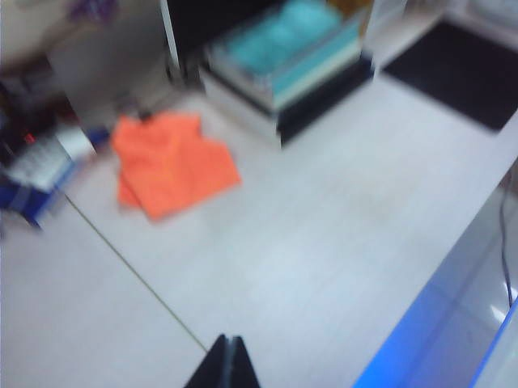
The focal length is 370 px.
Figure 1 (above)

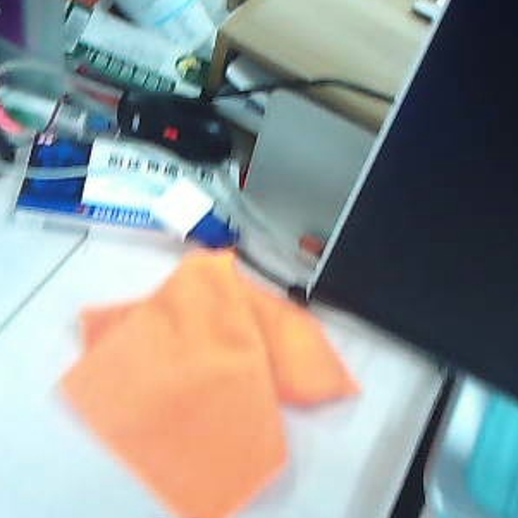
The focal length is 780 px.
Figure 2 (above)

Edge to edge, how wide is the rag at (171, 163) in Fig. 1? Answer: 184 mm wide.
